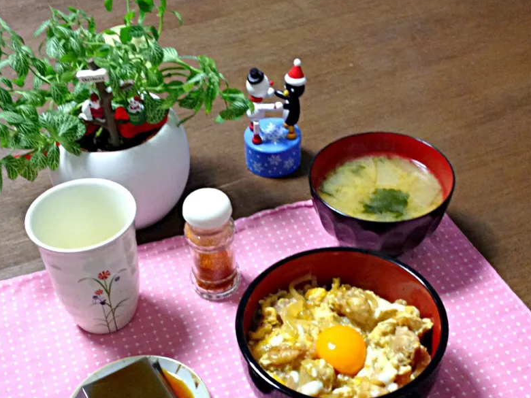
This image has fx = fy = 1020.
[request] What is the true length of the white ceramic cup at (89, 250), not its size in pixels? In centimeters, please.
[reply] About 10.9 centimeters.
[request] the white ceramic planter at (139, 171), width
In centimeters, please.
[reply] About 10.4 centimeters.
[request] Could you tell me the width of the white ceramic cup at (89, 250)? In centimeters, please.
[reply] About 6.6 centimeters.
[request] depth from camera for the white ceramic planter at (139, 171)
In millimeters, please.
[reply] About 767 millimeters.
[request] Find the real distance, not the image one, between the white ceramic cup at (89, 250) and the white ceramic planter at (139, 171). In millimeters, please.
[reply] About 115 millimeters.
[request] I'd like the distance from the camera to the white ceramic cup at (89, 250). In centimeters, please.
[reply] About 67.2 centimeters.
